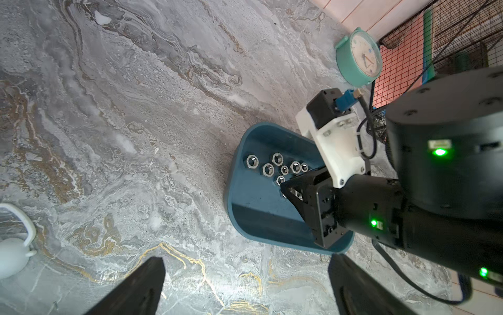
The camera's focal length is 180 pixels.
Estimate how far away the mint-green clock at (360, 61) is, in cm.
42.1
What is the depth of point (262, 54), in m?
0.362
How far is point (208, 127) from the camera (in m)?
0.299
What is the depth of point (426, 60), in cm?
39.1
